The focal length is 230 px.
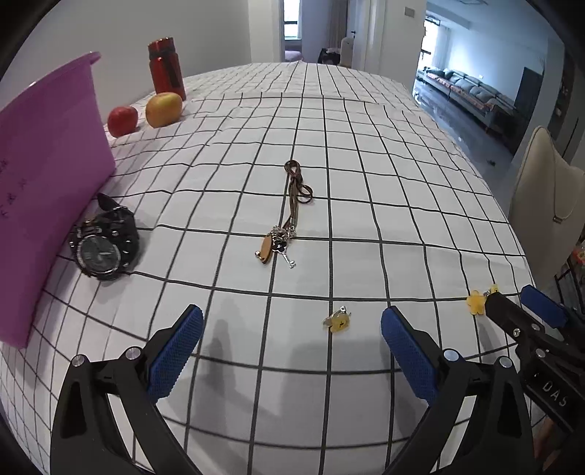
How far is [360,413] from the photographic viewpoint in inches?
3.74

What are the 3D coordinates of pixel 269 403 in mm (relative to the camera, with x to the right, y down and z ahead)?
(-13, 87, 100)

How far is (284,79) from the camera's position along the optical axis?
474 millimetres

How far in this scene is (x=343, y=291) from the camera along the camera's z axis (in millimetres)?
141

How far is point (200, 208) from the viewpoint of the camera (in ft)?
0.610

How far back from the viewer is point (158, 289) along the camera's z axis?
0.455 ft

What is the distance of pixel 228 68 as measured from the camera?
0.682 m

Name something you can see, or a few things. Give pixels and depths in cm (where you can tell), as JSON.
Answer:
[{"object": "red bottle", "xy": [166, 69]}, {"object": "yellow apple", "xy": [163, 109], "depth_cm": 28.4}, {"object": "red apple", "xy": [123, 121], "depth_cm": 29.1}, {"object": "black wristwatch", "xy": [104, 249], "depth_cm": 12.4}, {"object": "small yellow charm", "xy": [338, 320], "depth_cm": 12.6}, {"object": "purple bin", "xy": [48, 190]}]

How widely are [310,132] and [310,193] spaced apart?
0.440ft

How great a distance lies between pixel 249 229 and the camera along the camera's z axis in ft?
0.563

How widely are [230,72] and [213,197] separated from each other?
0.734 m

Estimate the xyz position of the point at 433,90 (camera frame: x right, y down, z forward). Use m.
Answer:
(3.596, -3.906, 3.841)

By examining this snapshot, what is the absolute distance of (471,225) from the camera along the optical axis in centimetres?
17.9

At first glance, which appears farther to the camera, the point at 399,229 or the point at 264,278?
the point at 399,229

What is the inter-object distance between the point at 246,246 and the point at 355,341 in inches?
3.92

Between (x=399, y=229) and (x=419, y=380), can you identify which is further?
(x=399, y=229)

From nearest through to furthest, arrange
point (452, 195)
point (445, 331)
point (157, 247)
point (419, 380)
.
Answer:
point (419, 380) < point (445, 331) < point (157, 247) < point (452, 195)
